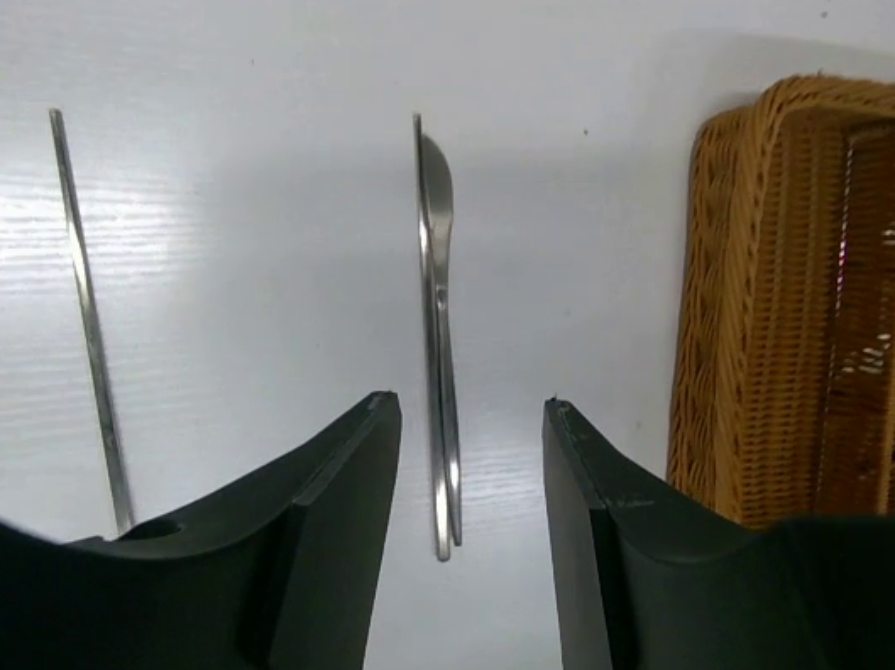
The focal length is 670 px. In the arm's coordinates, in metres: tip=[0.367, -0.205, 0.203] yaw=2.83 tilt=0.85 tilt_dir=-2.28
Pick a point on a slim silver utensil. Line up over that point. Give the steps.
Slim silver utensil: pixel (433, 176)
Spot straight below the gripper: (325, 325)
Gap right in the picture ≈ 0.054 m
Gap up in the picture ≈ 0.073 m
Picture right, in the arm's axes = (cos(yaw), sin(yaw)) = (cos(2.83), sin(2.83)) = (-0.952, 0.307)
Picture up, in the arm's axes = (-sin(yaw), cos(yaw)) = (-0.307, -0.952)
Move = gap right × picture right + gap up × picture up = 0.054 × (-0.952, 0.307) + 0.073 × (-0.307, -0.952) = (-0.074, -0.053) m
New position = tip + move = (0.367, -0.205) + (-0.074, -0.053) = (0.293, -0.258) m
Length of the move = √((-0.074)² + (-0.053)²) = 0.091 m
Already lined up (within 0.02 m)? 0.091 ≥ 0.02, so no
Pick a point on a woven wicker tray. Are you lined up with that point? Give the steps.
Woven wicker tray: pixel (806, 271)
Spot straight below the gripper: (325, 325)
Gap right in the picture ≈ 0.301 m
Gap up in the picture ≈ 0.025 m
Picture right, in the arm's axes = (cos(yaw), sin(yaw)) = (cos(2.83), sin(2.83)) = (-0.952, 0.307)
Picture up, in the arm's axes = (-sin(yaw), cos(yaw)) = (-0.307, -0.952)
Move = gap right × picture right + gap up × picture up = 0.301 × (-0.952, 0.307) + 0.025 × (-0.307, -0.952) = (-0.294, 0.069) m
New position = tip + move = (0.367, -0.205) + (-0.294, 0.069) = (0.073, -0.136) m
Length of the move = √((-0.294)² + 0.069²) = 0.302 m
Lined up (within 0.02 m)? 0.302 ≥ 0.02, so no
